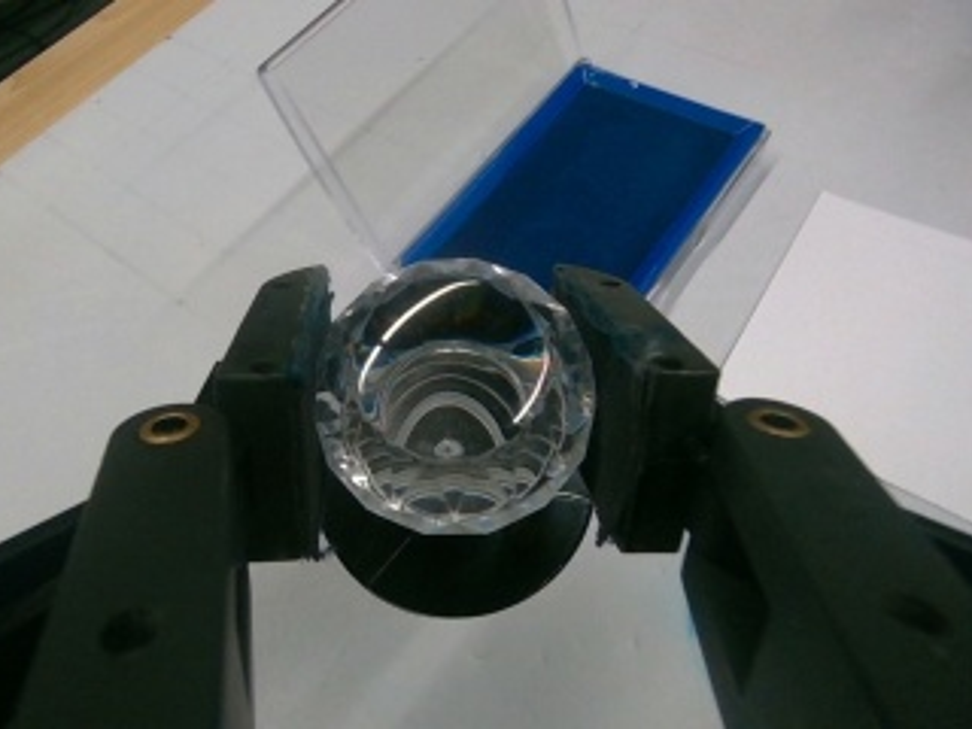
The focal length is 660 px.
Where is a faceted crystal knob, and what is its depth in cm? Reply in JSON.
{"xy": [454, 366], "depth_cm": 10.0}
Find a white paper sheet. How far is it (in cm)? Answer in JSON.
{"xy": [897, 338], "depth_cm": 22.1}
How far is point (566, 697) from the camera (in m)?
0.183
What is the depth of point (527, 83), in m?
0.310
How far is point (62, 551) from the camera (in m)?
0.072
